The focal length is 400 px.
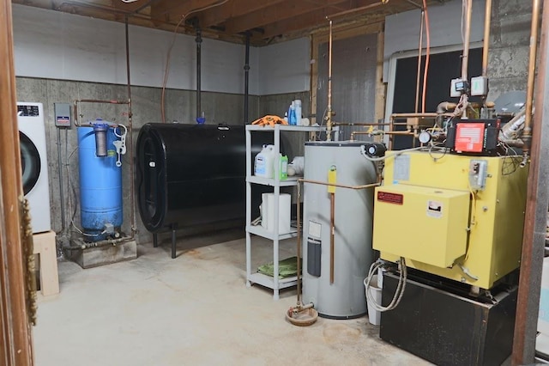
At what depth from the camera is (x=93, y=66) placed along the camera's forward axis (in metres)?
4.31

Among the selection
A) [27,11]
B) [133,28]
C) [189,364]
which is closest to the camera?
[189,364]

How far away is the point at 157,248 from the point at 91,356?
2.26m

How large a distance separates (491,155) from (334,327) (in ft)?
4.93

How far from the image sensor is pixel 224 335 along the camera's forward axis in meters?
2.65

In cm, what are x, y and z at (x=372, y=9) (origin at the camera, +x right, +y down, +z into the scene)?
(102, -181, 416)

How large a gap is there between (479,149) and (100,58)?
3.92 m

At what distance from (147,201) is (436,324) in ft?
10.4

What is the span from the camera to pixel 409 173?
2.37 m

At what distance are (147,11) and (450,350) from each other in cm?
446

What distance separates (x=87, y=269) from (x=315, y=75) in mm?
3365

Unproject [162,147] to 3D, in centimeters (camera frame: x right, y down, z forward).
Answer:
(-113, -36, 402)

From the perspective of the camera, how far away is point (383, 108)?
168 inches

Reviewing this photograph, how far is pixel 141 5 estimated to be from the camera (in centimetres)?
412

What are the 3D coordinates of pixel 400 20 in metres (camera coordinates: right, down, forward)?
(1.28, -1.65, 4.05)

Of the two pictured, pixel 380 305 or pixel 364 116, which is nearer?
pixel 380 305

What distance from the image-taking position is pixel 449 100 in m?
3.67

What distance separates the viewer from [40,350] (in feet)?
8.03

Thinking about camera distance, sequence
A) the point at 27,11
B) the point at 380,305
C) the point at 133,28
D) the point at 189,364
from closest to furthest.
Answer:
the point at 189,364 < the point at 380,305 < the point at 27,11 < the point at 133,28

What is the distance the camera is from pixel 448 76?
12.1ft

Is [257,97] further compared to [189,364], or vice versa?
[257,97]

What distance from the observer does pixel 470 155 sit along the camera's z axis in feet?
7.03

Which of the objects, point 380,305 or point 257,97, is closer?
point 380,305
